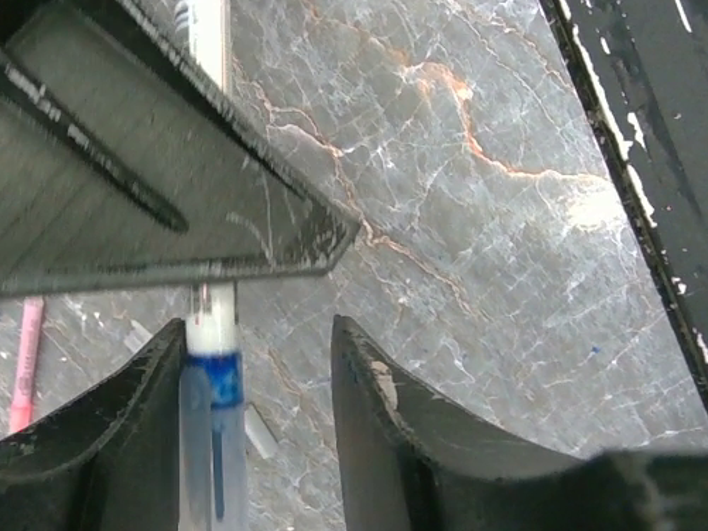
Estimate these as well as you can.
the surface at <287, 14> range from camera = 11.6 in
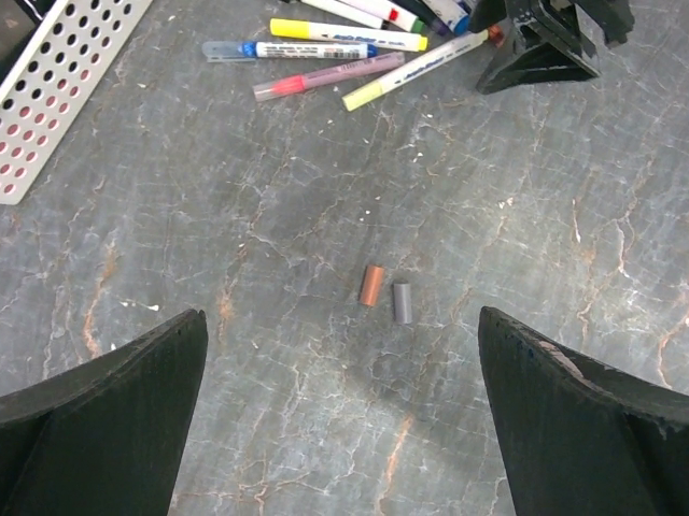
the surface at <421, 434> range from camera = 14.2 in
